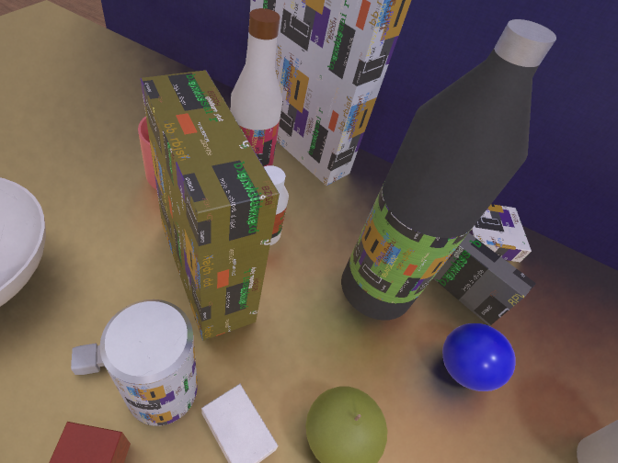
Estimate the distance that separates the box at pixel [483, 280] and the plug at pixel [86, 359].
It's about 42.0 centimetres.
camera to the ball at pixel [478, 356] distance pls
It's roughly 40.4 centimetres from the lens.
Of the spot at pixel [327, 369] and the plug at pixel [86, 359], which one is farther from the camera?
The spot at pixel [327, 369] is farther.
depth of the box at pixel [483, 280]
It's about 47.5 centimetres away.
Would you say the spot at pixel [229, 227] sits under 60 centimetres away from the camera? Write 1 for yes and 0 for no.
1
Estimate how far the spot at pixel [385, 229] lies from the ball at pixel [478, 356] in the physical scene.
My estimate is 15.3 centimetres.
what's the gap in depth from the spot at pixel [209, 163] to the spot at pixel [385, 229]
Roughly 8.7 centimetres.
